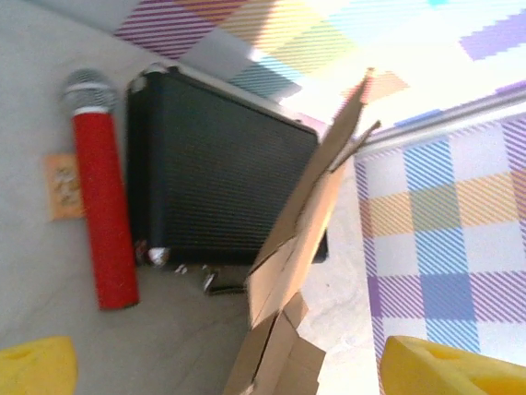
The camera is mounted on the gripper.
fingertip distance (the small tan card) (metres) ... 0.292
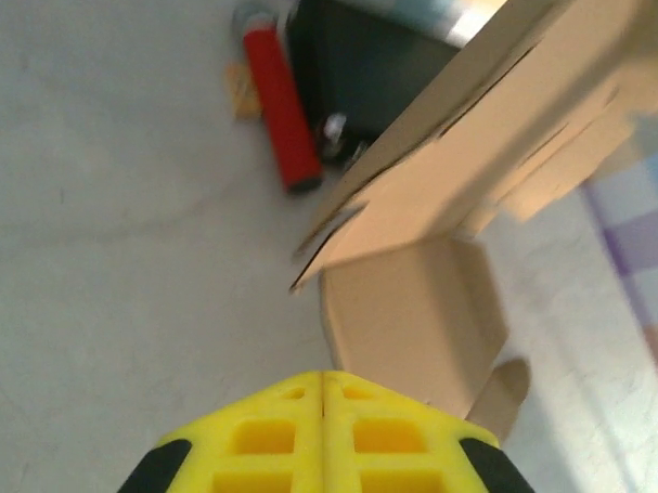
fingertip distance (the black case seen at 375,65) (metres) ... 0.446
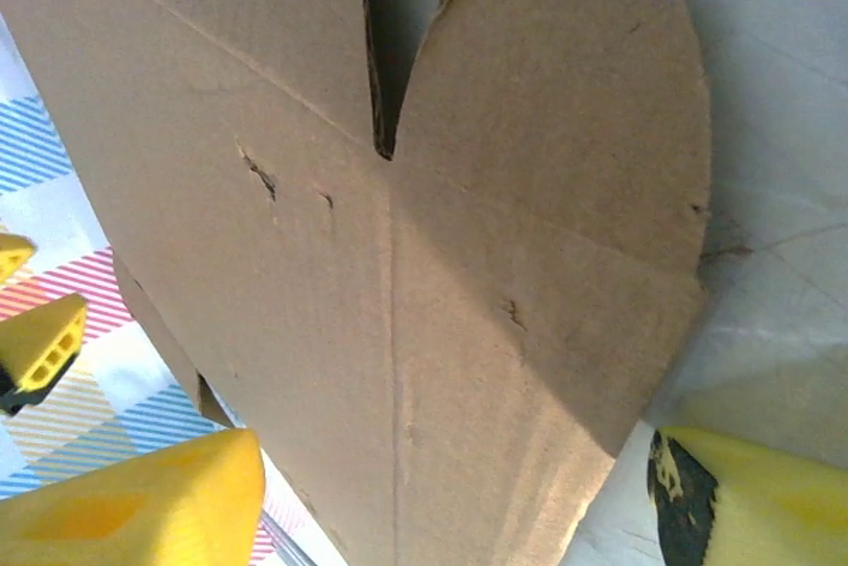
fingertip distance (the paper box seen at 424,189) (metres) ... 0.047
